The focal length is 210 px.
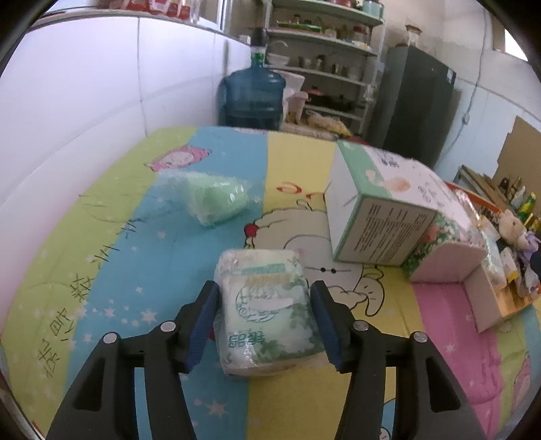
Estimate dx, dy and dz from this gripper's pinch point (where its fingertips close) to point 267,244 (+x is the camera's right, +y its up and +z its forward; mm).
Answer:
(1, 25, 27)

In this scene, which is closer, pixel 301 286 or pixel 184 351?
pixel 184 351

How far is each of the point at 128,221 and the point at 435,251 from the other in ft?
0.826

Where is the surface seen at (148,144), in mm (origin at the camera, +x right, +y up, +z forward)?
(-196, 144, 285)

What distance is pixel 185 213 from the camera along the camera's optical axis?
17.4 cm

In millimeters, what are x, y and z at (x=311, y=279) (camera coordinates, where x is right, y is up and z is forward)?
(30, -32, 138)

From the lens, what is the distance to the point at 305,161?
26.1cm

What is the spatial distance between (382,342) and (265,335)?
52mm

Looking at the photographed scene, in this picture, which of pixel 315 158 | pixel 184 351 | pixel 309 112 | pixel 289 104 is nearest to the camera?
pixel 184 351

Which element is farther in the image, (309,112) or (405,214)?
(309,112)

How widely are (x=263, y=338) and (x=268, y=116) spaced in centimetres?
89.5

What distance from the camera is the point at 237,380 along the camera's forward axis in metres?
0.090

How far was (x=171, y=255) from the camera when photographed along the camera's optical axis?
14.2cm

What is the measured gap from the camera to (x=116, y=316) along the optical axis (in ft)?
0.337

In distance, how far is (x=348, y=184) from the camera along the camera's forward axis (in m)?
0.129

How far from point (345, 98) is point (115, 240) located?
84.10 inches

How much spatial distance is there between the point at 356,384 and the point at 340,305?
0.046 m

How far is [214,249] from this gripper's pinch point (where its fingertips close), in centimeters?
4.8

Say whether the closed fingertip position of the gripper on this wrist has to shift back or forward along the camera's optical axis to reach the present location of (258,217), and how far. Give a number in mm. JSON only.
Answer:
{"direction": "forward", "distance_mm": 46}

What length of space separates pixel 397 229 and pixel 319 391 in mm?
112

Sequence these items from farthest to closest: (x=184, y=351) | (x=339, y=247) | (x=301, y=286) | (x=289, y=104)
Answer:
(x=289, y=104) > (x=339, y=247) > (x=301, y=286) > (x=184, y=351)

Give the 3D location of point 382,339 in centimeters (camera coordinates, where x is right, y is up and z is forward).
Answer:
(4.6, -4.2, 6.5)

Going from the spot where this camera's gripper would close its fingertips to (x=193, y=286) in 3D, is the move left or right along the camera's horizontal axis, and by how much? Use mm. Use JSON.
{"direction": "left", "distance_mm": 48}

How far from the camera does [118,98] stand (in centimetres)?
22.7

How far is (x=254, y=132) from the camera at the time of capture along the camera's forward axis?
32.2 cm

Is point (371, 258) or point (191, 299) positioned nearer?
point (191, 299)

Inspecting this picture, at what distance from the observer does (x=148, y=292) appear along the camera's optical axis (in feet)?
0.392
